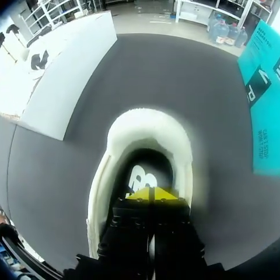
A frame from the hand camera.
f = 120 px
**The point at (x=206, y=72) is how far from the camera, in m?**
0.191 m

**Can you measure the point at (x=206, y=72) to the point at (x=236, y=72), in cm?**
9.7 cm

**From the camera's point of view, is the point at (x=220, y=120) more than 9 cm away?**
Yep

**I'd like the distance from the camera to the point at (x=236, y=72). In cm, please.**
18.6 cm

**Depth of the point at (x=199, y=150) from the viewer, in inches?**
6.3 in

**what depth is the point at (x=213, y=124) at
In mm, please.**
165 mm

